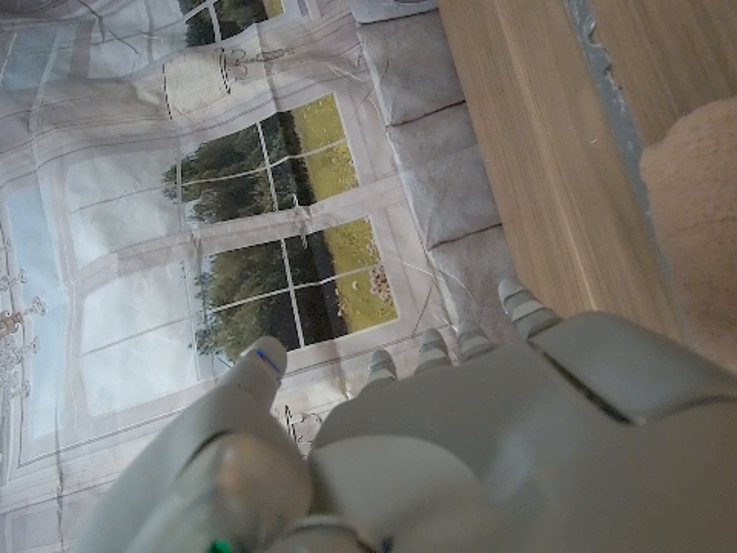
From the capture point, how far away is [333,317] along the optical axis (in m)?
0.446

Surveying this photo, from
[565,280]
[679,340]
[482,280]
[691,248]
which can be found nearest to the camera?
[691,248]

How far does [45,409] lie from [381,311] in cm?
47.4

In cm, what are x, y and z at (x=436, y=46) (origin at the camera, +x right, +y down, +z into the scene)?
(10.8, -32.9, 53.8)

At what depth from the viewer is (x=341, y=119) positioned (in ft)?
1.746

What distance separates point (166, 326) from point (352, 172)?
31.4 cm

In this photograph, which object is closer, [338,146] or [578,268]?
[578,268]

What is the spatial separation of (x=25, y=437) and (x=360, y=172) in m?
0.576

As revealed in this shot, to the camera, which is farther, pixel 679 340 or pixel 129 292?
pixel 129 292

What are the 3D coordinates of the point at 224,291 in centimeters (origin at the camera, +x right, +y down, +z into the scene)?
(-18.7, 1.8, 45.6)

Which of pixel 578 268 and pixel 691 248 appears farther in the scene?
pixel 578 268

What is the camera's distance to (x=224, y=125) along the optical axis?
563 millimetres

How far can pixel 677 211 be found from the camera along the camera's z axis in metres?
0.110

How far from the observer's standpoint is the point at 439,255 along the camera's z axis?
460 mm

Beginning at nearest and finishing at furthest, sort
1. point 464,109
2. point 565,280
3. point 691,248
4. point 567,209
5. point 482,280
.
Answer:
1. point 691,248
2. point 567,209
3. point 565,280
4. point 482,280
5. point 464,109

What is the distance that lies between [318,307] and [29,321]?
1.471ft

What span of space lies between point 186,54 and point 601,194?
2.241ft

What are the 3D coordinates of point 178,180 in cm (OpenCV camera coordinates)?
(-28.0, -13.0, 52.2)

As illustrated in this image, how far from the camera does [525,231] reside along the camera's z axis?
388 mm

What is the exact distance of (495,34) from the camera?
0.347 meters

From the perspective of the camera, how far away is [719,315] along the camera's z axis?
0.337ft

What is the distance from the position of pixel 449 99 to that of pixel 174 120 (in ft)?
1.459

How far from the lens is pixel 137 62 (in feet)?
2.081
